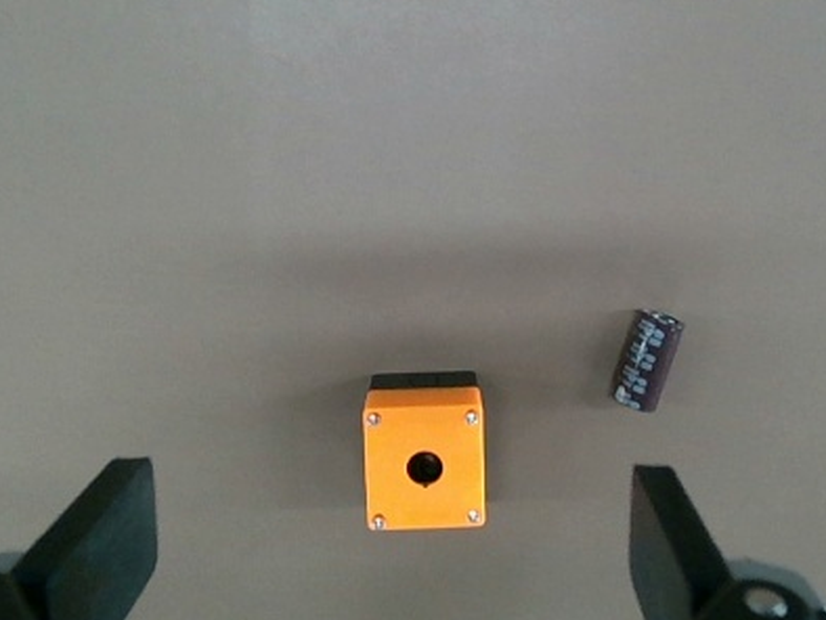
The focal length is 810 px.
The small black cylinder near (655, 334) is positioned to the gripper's right.
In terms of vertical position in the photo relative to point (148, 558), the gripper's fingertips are further up.
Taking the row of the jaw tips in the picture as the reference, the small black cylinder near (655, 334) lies above it.
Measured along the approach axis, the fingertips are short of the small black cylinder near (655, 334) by 35.1 centimeters.
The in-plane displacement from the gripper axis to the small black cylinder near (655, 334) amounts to 14.4 centimeters right and 7.5 centimeters down.
